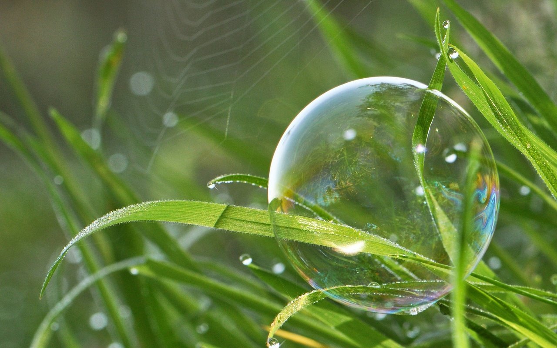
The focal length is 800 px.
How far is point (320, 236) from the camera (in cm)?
14.6
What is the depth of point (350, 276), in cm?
15.6
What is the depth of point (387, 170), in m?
0.153
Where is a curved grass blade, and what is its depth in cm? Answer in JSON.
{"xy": [241, 225], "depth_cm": 15.0}
